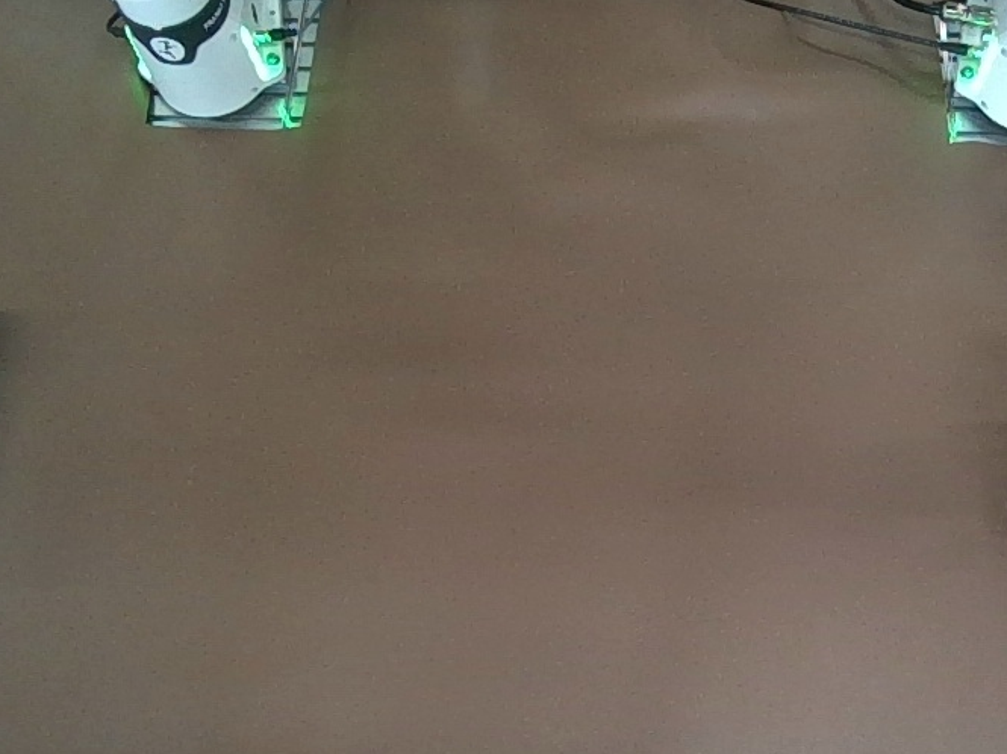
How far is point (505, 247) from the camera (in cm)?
119.1
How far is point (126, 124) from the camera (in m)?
1.249
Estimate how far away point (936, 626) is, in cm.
104.8
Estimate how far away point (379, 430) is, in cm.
112.0
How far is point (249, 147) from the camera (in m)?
1.237
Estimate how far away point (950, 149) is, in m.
1.236
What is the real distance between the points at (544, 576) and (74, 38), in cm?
95.1
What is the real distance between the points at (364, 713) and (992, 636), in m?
0.662
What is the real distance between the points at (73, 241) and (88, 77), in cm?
23.5
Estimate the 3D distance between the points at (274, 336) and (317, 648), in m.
0.371
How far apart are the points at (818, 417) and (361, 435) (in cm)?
51.9
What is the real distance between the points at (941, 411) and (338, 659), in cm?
71.8
